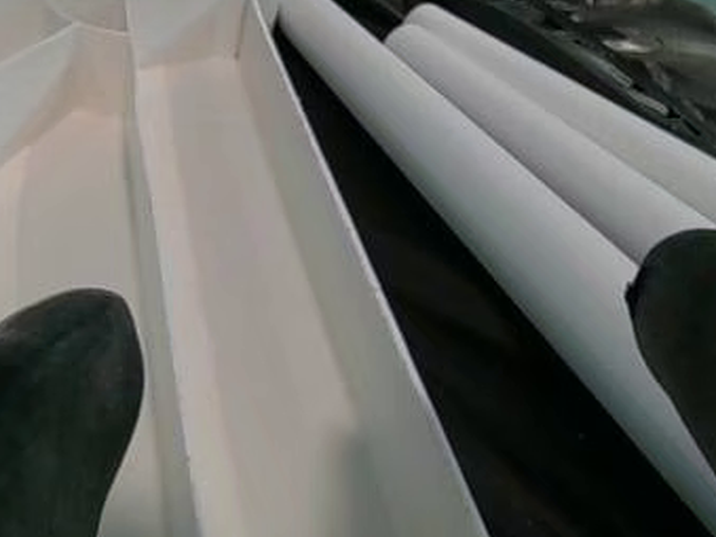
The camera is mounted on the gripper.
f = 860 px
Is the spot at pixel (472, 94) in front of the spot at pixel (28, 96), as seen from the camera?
No.
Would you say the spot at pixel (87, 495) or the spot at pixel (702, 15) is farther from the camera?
Checking the spot at pixel (87, 495) against the spot at pixel (702, 15), the farther from the camera turns out to be the spot at pixel (702, 15).
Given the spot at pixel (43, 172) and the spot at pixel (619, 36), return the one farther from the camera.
Of the spot at pixel (43, 172) and the spot at pixel (619, 36), the one farther from the camera is the spot at pixel (619, 36).
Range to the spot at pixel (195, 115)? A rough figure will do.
From where the picture was taken, the spot at pixel (195, 115) is about 13 in away.
